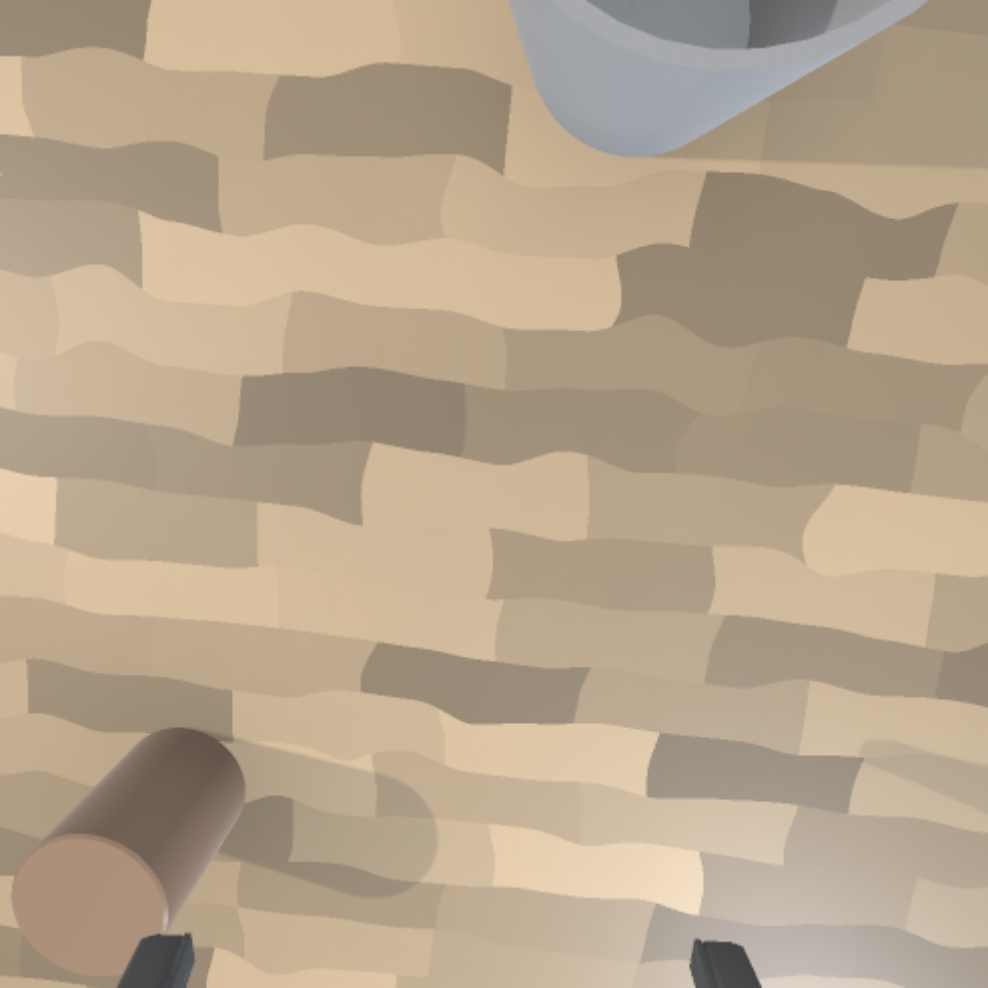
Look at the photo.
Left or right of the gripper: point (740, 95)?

Right

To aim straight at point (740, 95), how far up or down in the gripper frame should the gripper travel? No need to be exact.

Up: 13 centimeters

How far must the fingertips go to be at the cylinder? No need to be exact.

12 centimeters

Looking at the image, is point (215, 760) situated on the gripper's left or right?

Left

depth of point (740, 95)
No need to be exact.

15 centimeters

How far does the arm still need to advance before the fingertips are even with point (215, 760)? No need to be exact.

12 centimeters

